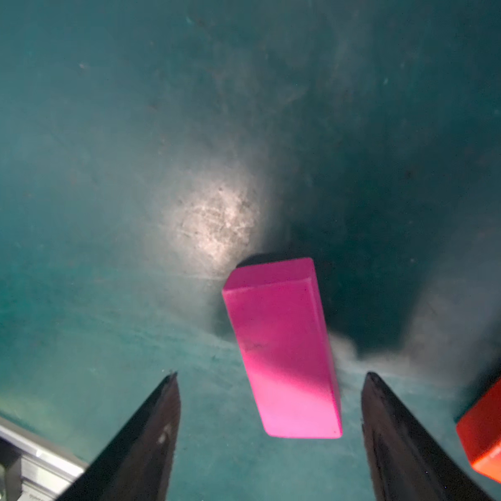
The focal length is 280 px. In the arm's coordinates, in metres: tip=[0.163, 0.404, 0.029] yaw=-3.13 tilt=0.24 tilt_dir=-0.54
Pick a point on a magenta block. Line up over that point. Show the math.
Magenta block: pixel (281, 347)
Going straight down, the gripper lands at: (267, 391)
Gap right in the image ≈ 0.004 m
Gap up in the image ≈ 0.019 m
Image right, in the arm's axes = (cos(yaw), sin(yaw)) = (cos(-3.13), sin(-3.13)) = (-1.000, -0.012)
Image up, in the arm's axes = (-sin(yaw), cos(yaw)) = (0.012, -1.000)
Move = gap right × image right + gap up × image up = 0.004 × (-1.000, -0.012) + 0.019 × (0.012, -1.000) = (-0.004, -0.019) m
Goal = tip + move = (0.163, 0.404) + (-0.004, -0.019) = (0.159, 0.385) m
Length of the move = √((-0.004)² + (-0.019)²) = 0.019 m
Already lined up (within 0.02 m)? 0.019 < 0.02, so yes
